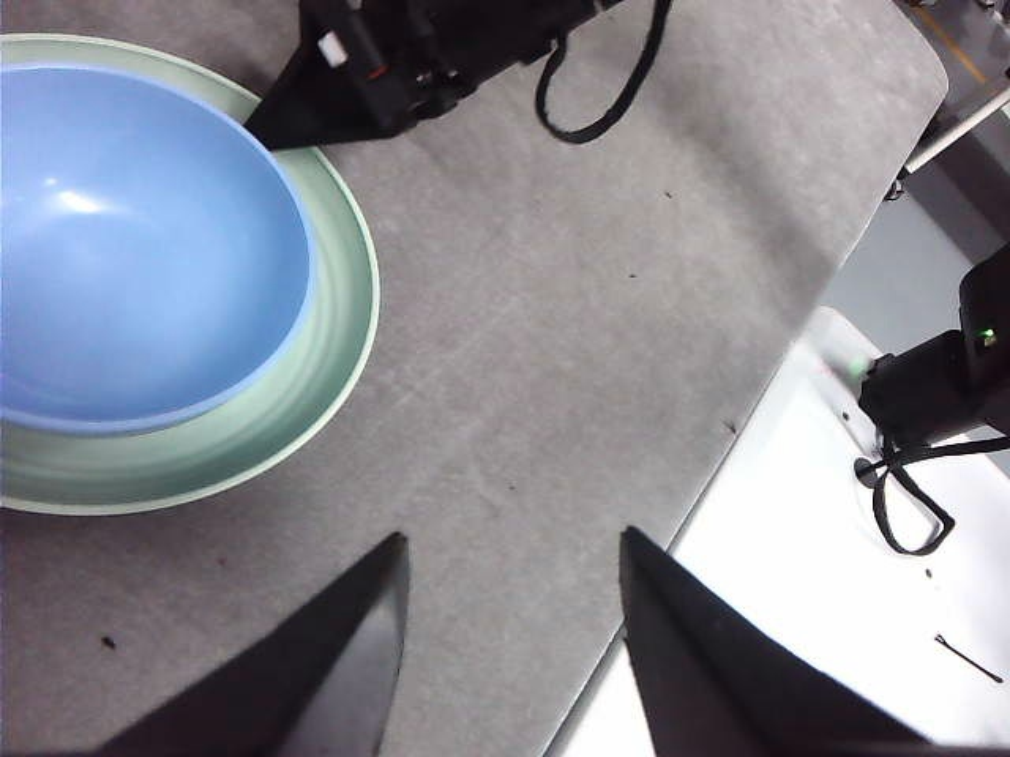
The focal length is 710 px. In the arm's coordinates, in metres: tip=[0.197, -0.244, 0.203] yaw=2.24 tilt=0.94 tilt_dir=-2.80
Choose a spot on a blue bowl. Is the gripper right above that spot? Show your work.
Blue bowl: at (155, 243)
Going straight down, the gripper lands at: (323, 681)
Offset right in the picture ≈ -0.092 m
Offset up in the picture ≈ 0.156 m
Picture right, in the arm's axes = (cos(yaw), sin(yaw)) = (cos(2.24), sin(2.24)) = (-0.620, 0.784)
Picture up, in the arm's axes = (-sin(yaw), cos(yaw)) = (-0.784, -0.620)
Move = offset right · picture right + offset up · picture up = -0.092 · (-0.620, 0.784) + 0.156 · (-0.784, -0.620) = (-0.065, -0.169) m
New position = tip + move = (0.197, -0.244) + (-0.065, -0.169) = (0.132, -0.413) m
Length of the move = √((-0.065)² + (-0.169)²) = 0.181 m
Lined up (within 0.02 m)? 0.181 ≥ 0.02, so no
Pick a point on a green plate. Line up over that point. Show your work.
Green plate: at (180, 464)
Going straight down, the gripper lands at: (323, 681)
Offset right in the picture ≈ -0.064 m
Offset up in the picture ≈ 0.069 m
Picture right, in the arm's axes = (cos(yaw), sin(yaw)) = (cos(2.24), sin(2.24)) = (-0.620, 0.784)
Picture up, in the arm's axes = (-sin(yaw), cos(yaw)) = (-0.784, -0.620)
Move = offset right · picture right + offset up · picture up = -0.064 · (-0.620, 0.784) + 0.069 · (-0.784, -0.620) = (-0.014, -0.093) m
New position = tip + move = (0.197, -0.244) + (-0.014, -0.093) = (0.183, -0.337) m
Length of the move = √((-0.014)² + (-0.093)²) = 0.094 m
Lined up already (within 0.02 m)? 0.094 ≥ 0.02, so no
